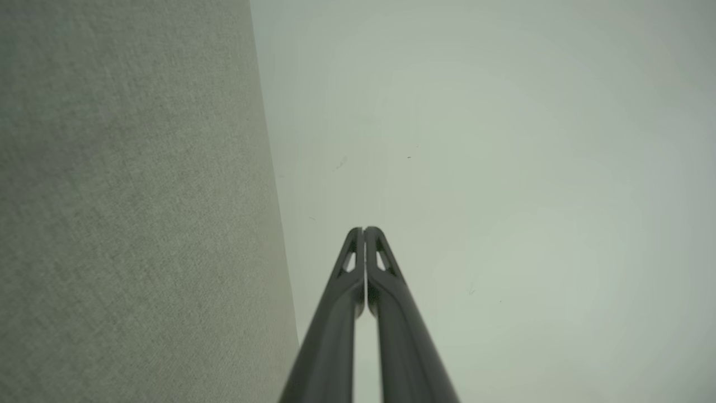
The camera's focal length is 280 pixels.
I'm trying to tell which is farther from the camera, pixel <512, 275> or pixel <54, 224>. Pixel <512, 275>
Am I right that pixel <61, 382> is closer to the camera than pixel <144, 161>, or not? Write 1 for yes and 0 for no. 1
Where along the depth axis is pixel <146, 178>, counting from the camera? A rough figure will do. Approx. 15 cm
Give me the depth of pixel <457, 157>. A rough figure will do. Approx. 62 cm
